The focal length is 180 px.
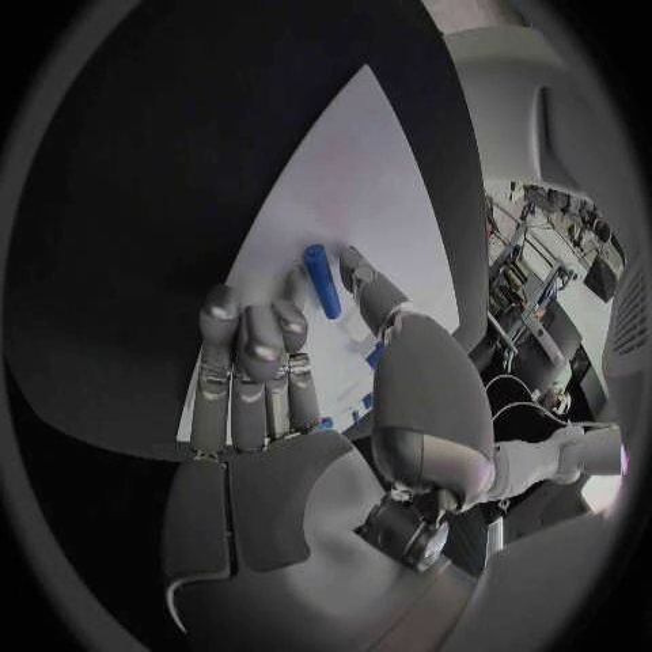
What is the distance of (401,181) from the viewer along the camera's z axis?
0.105 meters

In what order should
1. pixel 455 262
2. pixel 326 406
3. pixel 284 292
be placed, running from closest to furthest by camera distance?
pixel 284 292, pixel 455 262, pixel 326 406

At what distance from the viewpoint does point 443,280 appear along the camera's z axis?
191mm

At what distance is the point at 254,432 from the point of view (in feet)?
0.286

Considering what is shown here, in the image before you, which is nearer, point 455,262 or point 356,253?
point 356,253

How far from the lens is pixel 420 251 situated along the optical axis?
0.151m

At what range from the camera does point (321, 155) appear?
0.083 metres

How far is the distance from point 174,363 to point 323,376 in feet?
0.550

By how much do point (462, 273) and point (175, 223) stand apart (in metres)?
0.307

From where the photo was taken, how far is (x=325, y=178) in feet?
0.301

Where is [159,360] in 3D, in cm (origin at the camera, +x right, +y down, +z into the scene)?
(-15.1, 2.6, 12.8)

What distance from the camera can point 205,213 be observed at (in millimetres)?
84

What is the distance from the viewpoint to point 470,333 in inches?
15.67

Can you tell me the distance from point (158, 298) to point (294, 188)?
11.2 centimetres

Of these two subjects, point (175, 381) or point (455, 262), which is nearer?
point (175, 381)

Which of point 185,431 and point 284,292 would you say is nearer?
point 284,292

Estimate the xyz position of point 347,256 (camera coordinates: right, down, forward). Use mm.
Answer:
(17, -36, 116)

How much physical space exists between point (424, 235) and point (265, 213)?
13.3 centimetres

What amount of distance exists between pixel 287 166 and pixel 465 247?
0.214 m

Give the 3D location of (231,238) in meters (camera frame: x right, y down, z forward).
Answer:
(-0.055, -0.042, 0.098)

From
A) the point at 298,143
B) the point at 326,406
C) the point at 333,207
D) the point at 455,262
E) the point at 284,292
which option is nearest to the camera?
the point at 298,143

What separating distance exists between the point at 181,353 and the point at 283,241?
122 mm

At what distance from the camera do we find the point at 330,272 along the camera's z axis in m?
0.123
